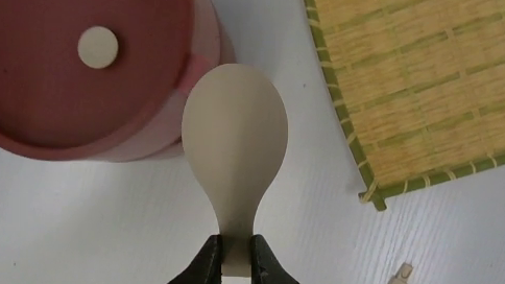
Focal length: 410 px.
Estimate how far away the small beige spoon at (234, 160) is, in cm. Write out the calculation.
Real size: about 7.6 cm
Edges: (234, 64), (234, 277)
Size in the image = 277 - 64 = 213 px
Distance = focal length * real size / size in the image = 410 * 7.6 / 213 = 14.6 cm
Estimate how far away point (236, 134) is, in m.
0.138
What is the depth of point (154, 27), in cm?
20.6
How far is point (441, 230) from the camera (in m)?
0.340
